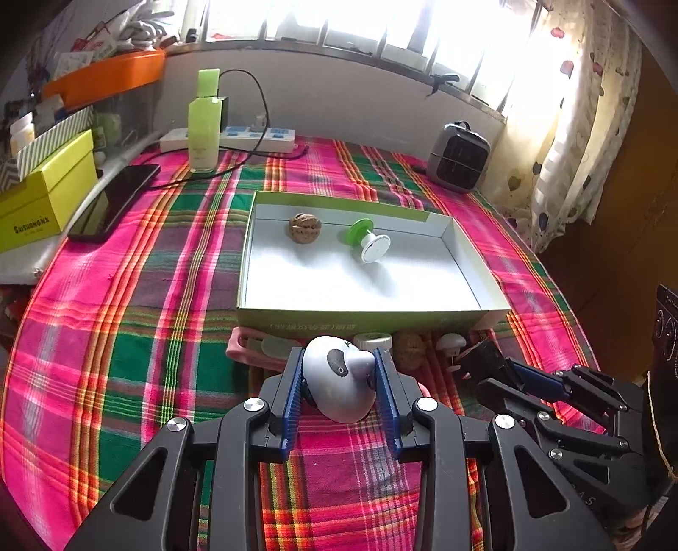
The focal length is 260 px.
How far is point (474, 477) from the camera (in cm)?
13.4
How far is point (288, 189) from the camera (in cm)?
32.0
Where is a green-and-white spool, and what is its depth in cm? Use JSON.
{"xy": [368, 244], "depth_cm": 23.3}
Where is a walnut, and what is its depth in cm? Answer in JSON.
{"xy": [304, 228], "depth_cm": 23.6}
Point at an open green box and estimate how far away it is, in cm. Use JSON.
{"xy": [373, 316], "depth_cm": 17.6}
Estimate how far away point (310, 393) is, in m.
0.105
